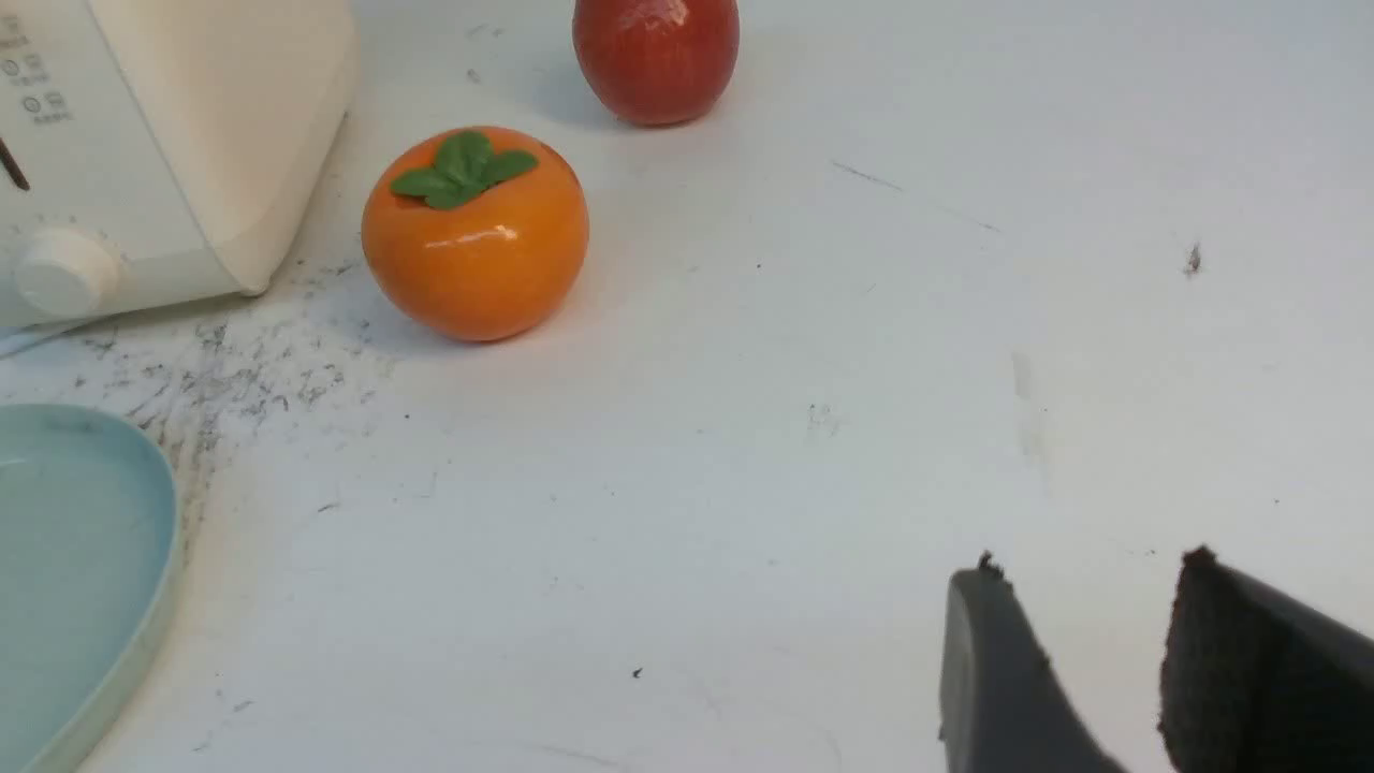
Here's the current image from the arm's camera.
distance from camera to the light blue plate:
312 mm
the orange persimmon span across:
79 mm
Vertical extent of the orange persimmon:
59 mm
